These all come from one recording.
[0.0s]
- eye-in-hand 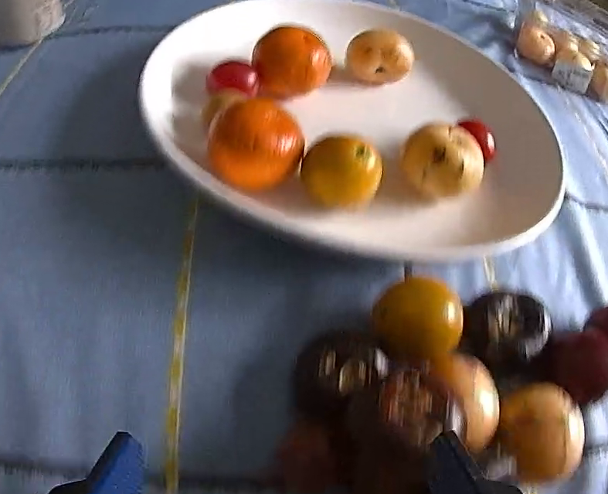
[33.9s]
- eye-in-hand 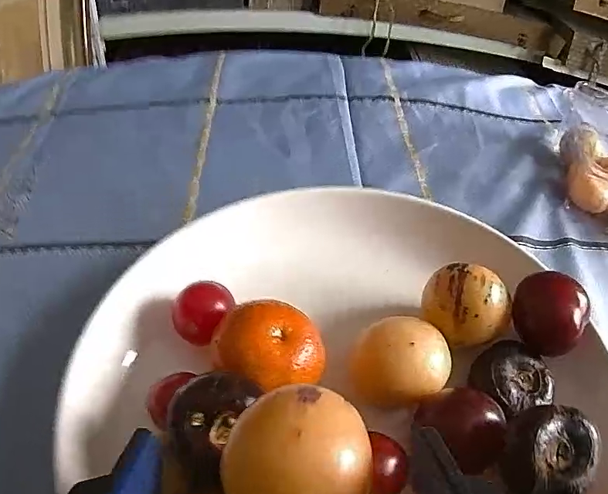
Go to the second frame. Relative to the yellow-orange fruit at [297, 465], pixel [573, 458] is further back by 4.3 centimeters.
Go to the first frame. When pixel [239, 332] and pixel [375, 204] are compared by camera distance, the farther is pixel [375, 204].
